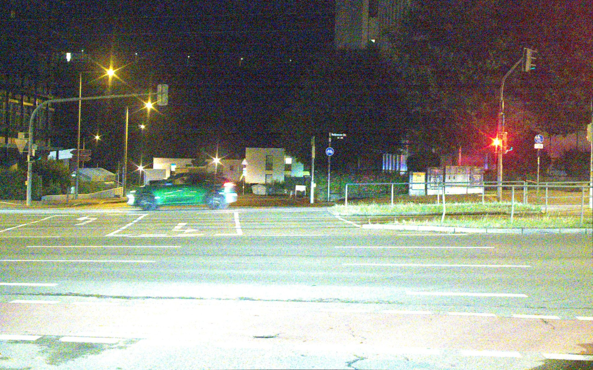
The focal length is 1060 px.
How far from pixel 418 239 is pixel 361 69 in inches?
1457

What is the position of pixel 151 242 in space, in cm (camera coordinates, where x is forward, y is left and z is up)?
(2148, 290, -123)

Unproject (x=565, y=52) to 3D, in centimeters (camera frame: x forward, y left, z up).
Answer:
(5368, -1372, 648)

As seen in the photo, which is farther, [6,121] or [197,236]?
[6,121]

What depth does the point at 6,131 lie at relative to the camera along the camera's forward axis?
67.4 m

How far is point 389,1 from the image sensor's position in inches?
2991

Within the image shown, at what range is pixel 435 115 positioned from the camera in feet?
170

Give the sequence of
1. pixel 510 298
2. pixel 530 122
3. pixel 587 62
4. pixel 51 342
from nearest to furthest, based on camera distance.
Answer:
pixel 51 342
pixel 510 298
pixel 587 62
pixel 530 122

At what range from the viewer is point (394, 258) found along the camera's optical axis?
1820 centimetres

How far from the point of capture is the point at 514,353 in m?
9.32

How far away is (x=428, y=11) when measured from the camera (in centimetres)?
5281

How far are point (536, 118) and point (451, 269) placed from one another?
4711cm

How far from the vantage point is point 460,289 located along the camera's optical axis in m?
14.1

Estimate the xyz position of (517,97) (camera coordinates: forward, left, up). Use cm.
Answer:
(5081, -1070, 400)

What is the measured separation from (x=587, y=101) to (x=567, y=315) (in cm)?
5250

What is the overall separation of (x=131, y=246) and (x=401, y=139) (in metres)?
39.6

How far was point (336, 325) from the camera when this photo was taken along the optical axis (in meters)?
10.7

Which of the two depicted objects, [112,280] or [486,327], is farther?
[112,280]

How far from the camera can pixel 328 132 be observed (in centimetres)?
5888

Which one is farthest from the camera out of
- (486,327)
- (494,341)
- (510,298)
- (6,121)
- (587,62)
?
(6,121)

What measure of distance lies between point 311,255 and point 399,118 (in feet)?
119

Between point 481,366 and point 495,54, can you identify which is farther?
point 495,54

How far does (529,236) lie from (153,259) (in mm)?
8799
